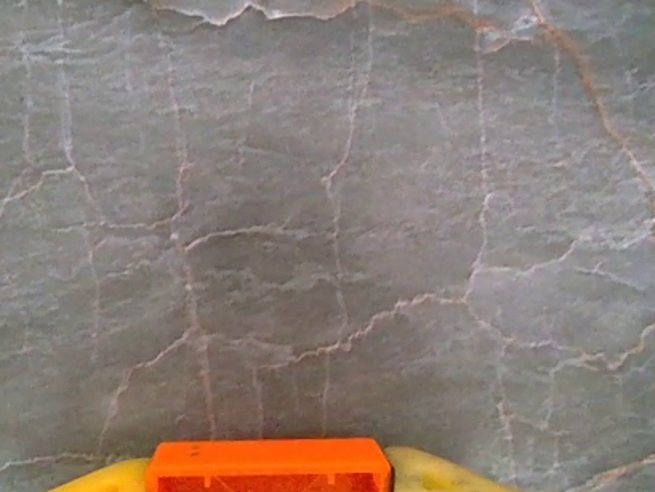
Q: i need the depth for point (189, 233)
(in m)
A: Around 0.092 metres.
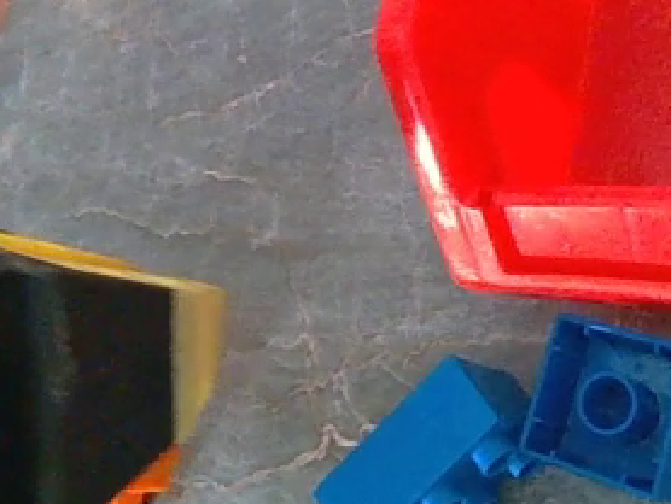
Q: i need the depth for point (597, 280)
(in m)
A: Around 0.198 metres.
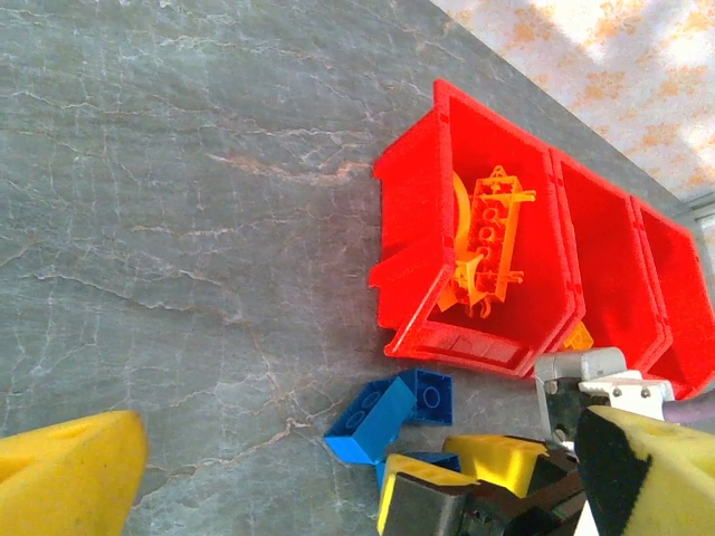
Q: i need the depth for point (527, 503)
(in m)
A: Around 0.179 metres.
